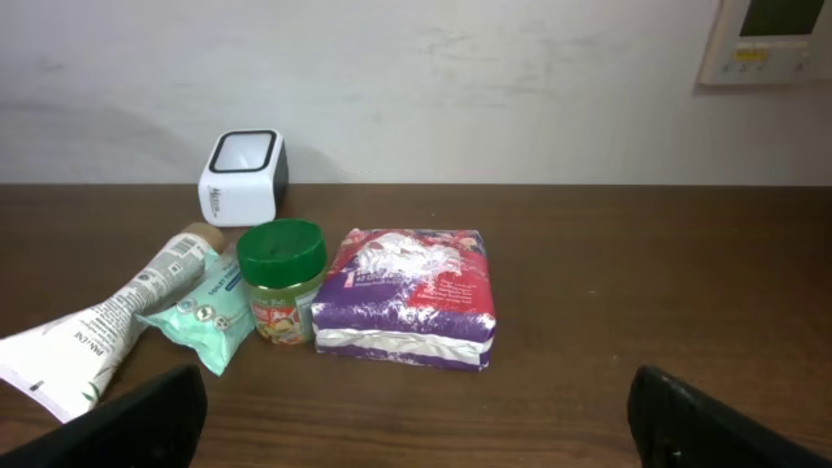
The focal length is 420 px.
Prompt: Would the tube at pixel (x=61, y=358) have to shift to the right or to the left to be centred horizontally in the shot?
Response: right

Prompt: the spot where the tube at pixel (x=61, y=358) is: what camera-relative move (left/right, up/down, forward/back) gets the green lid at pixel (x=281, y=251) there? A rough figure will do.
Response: 137 mm left; 70 mm down; 32 mm back

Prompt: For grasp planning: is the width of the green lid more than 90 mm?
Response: no

